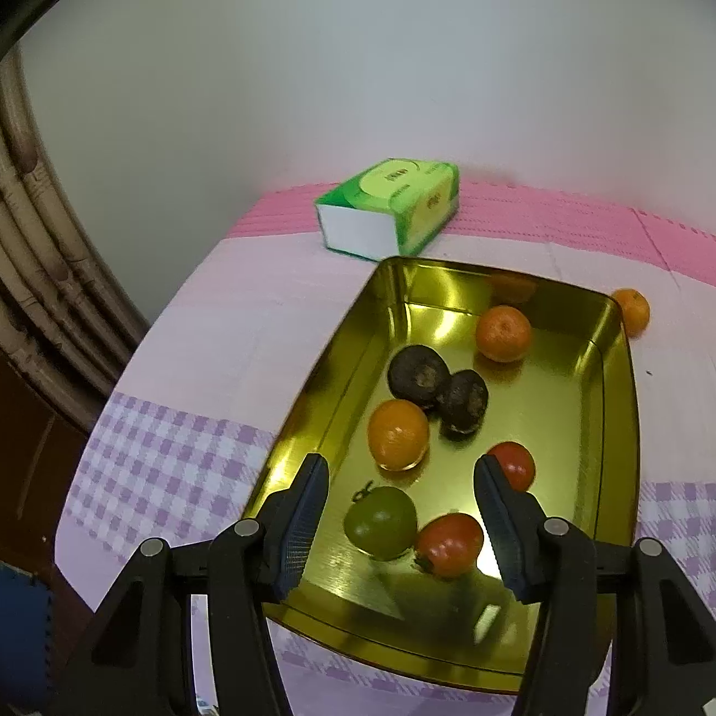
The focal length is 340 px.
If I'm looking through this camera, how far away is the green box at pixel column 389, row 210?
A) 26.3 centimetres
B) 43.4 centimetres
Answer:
A) 26.3 centimetres
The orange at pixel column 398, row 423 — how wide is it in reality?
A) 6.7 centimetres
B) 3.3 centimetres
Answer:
B) 3.3 centimetres
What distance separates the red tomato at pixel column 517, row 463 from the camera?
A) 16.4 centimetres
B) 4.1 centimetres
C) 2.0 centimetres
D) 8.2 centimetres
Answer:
A) 16.4 centimetres
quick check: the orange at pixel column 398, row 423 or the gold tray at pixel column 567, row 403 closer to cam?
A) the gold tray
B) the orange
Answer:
B) the orange
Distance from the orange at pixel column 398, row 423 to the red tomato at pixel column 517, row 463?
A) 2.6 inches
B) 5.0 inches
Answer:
A) 2.6 inches
